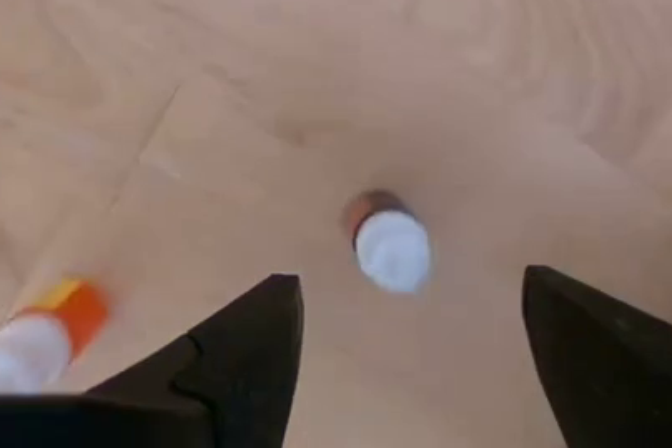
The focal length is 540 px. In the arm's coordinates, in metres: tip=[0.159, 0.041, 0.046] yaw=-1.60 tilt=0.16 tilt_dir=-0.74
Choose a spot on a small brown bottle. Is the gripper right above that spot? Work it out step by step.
Small brown bottle: pixel (386, 243)
Where the gripper would land: (395, 241)
Offset right in the picture ~ -0.002 m
Offset up in the picture ~ 0.000 m
Picture right, in the arm's axes = (cos(yaw), sin(yaw)) = (cos(-1.60), sin(-1.60)) = (-0.029, -1.000)
Picture up, in the arm's axes = (-sin(yaw), cos(yaw)) = (1.000, -0.029)
Move = offset right * picture right + offset up * picture up = -0.002 * (-0.029, -1.000) + 0.000 * (1.000, -0.029) = (0.000, 0.002) m
Goal = tip + move = (0.159, 0.041) + (0.000, 0.002) = (0.159, 0.043) m
Length of the move = sqrt(0.000**2 + 0.002**2) = 0.002 m
Lined up (within 0.02 m)? 0.002 < 0.02, so yes
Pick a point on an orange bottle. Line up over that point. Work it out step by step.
Orange bottle: pixel (37, 340)
Where the gripper would land: (395, 241)
Offset right in the picture ~ -0.088 m
Offset up in the picture ~ -0.022 m
Picture right, in the arm's axes = (cos(yaw), sin(yaw)) = (cos(-1.60), sin(-1.60)) = (-0.029, -1.000)
Picture up, in the arm's axes = (-sin(yaw), cos(yaw)) = (1.000, -0.029)
Move = offset right * picture right + offset up * picture up = -0.088 * (-0.029, -1.000) + (-0.022) * (1.000, -0.029) = (-0.019, 0.089) m
Goal = tip + move = (0.159, 0.041) + (-0.019, 0.089) = (0.140, 0.130) m
Length of the move = sqrt((-0.019)**2 + 0.089**2) = 0.091 m
Lined up to begin with (within 0.02 m)? 0.091 >= 0.02, so no
